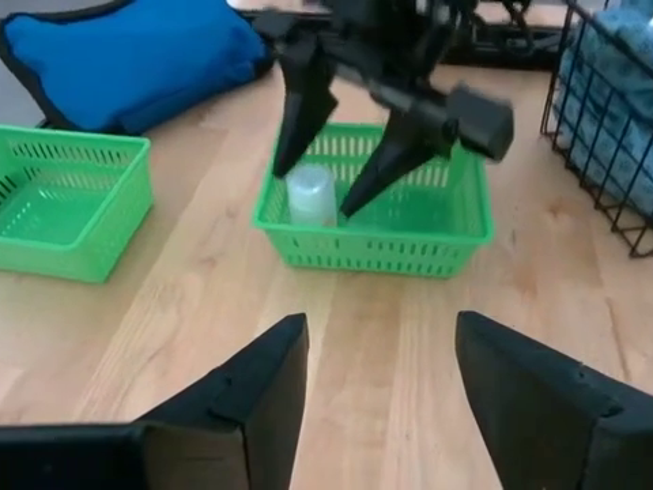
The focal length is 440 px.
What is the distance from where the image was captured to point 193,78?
0.450m

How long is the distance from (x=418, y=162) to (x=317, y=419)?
168 mm

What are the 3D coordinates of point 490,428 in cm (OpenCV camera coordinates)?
(3.3, 3.7, 8.6)

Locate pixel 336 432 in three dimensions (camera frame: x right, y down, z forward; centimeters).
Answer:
(0.6, 10.8, 25.3)

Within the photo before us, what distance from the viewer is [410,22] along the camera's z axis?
239 mm

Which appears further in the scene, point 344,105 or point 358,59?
point 344,105

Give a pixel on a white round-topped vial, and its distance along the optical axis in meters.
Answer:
(310, 195), 0.294 meters

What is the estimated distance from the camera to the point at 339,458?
24.4 centimetres

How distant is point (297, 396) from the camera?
0.089m

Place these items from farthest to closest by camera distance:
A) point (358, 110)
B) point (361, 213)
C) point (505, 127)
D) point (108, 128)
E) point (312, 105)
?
1. point (358, 110)
2. point (108, 128)
3. point (361, 213)
4. point (312, 105)
5. point (505, 127)

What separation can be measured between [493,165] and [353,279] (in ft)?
0.586

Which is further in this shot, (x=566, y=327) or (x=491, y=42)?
(x=491, y=42)

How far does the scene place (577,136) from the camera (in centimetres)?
35.9

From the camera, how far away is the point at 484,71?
0.496m

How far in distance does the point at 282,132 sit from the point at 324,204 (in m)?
0.055

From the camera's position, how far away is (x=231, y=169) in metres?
0.407

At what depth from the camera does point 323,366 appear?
0.918 feet

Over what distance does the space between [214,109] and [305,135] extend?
0.209 metres
